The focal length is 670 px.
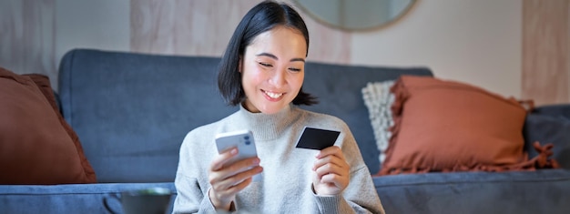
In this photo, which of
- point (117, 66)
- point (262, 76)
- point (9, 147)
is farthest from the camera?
point (117, 66)

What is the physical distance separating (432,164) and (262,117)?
0.89 meters

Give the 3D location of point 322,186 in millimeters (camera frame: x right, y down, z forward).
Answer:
(73, 152, 1281)

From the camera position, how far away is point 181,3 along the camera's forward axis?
2408mm

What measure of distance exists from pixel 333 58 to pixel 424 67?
1.19 feet

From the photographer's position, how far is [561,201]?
1.89m

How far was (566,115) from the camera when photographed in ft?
7.68

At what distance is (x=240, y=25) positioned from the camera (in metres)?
1.40

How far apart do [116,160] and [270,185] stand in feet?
2.74

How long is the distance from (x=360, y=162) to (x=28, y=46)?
1323 millimetres

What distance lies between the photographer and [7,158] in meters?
1.57

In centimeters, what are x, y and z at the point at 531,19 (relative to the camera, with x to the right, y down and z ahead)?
(116, -41, 314)

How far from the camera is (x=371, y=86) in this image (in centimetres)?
238

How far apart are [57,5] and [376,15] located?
1.25 m

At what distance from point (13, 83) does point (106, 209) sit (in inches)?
20.7

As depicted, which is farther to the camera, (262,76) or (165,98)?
(165,98)

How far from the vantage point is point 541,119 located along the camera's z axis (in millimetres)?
2293

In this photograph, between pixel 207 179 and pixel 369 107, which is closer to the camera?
pixel 207 179

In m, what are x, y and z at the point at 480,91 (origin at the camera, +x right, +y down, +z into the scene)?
(0.69, -0.05, 2.36)

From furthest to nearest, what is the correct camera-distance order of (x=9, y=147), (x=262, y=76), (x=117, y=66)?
(x=117, y=66) → (x=9, y=147) → (x=262, y=76)

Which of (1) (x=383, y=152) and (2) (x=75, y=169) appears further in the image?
(1) (x=383, y=152)

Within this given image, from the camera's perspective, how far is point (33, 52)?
7.29 feet

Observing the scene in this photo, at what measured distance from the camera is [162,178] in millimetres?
2051
